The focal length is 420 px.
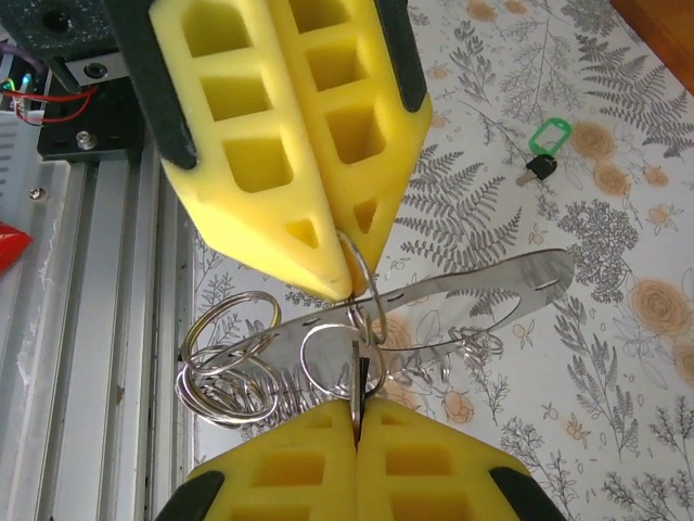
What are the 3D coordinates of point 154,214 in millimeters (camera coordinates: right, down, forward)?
(-136, -32, 293)

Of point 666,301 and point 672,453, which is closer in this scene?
point 672,453

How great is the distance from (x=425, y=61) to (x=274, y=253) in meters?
0.360

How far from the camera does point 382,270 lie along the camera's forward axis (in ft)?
0.933

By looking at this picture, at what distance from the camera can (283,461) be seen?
0.235 ft

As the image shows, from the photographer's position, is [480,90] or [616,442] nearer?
[616,442]

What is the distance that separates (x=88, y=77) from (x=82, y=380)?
0.629 feet

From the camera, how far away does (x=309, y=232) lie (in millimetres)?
78

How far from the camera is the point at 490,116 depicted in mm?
354

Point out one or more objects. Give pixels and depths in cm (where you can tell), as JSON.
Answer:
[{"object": "aluminium rail", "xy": [98, 326], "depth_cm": 25.6}, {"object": "small dark key", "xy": [537, 166], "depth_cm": 32.9}, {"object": "green-headed key", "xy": [549, 135], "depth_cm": 34.6}, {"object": "keyring", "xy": [358, 309]}]

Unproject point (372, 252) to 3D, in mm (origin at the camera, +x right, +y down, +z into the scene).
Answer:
(4, -2, 82)

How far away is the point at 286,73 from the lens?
7.4 cm

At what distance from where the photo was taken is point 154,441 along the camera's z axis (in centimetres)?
23.1

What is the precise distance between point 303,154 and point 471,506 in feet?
0.198

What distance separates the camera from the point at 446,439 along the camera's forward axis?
0.072 meters

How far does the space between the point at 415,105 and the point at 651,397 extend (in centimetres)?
27.1

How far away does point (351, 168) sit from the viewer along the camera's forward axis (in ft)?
0.259

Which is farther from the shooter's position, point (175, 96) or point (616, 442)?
point (616, 442)
